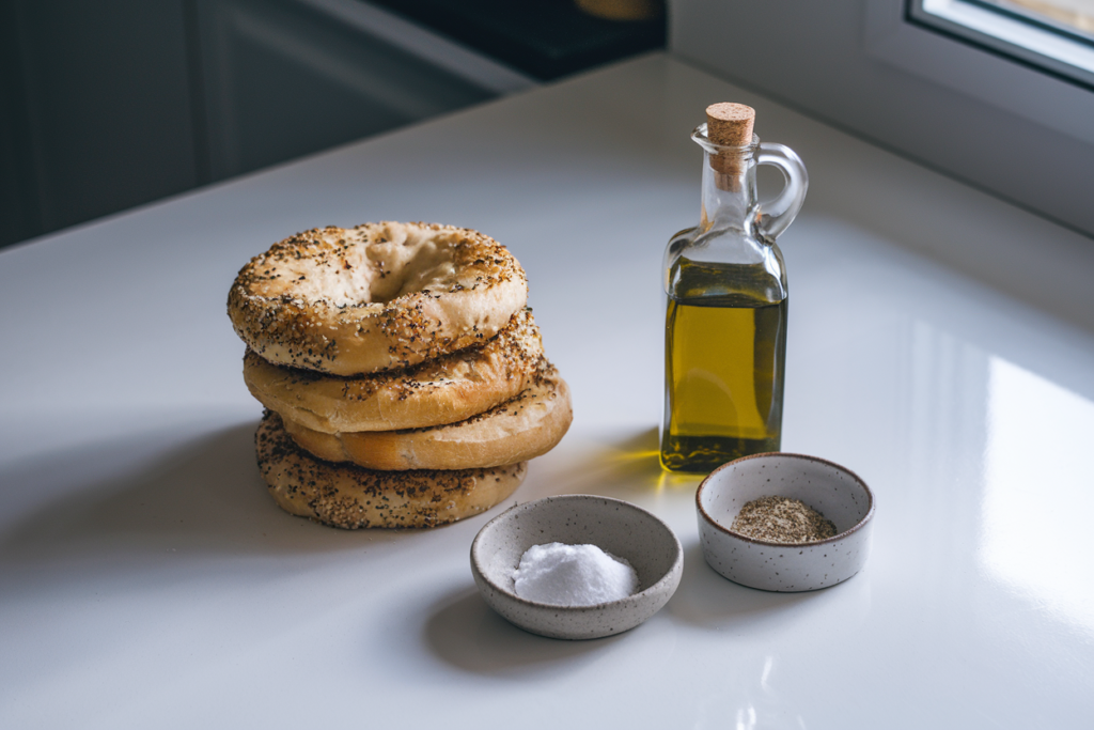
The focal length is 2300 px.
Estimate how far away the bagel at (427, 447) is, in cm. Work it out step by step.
Opposite edges: (301, 447), (569, 391)
Real size: about 10.5 cm
Apparent size = sqrt((569 - 301)^2 + (447 - 391)^2) = 274 px
Depth = focal length * real size / apparent size = 2300 * 10.5 / 274 = 88.1 cm
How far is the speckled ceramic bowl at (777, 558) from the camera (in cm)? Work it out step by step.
Opposite edges: (696, 515), (874, 515)
Real size: about 6.6 cm
Apparent size = 874 - 696 = 178 px
Depth = focal length * real size / apparent size = 2300 * 6.6 / 178 = 85.3 cm
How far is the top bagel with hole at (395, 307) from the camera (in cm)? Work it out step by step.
Opposite edges: (227, 311), (527, 284)
Real size: about 11.5 cm
Apparent size = sqrt((527 - 227)^2 + (311 - 284)^2) = 301 px
Depth = focal length * real size / apparent size = 2300 * 11.5 / 301 = 87.9 cm
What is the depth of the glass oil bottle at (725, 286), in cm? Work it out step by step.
Opposite edges: (746, 105), (706, 471)
Real size: about 14.3 cm
Apparent size = sqrt((746 - 706)^2 + (471 - 105)^2) = 368 px
Depth = focal length * real size / apparent size = 2300 * 14.3 / 368 = 89.4 cm
